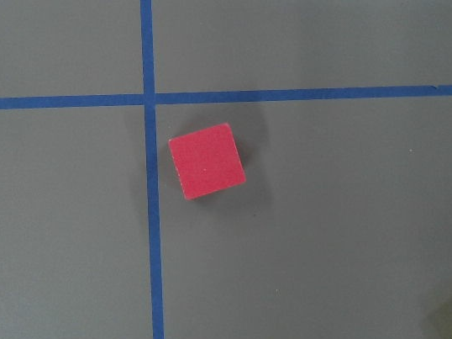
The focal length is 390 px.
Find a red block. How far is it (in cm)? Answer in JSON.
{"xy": [205, 154], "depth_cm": 30.0}
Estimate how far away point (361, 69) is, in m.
0.357
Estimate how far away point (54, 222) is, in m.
0.344
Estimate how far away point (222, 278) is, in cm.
35.4
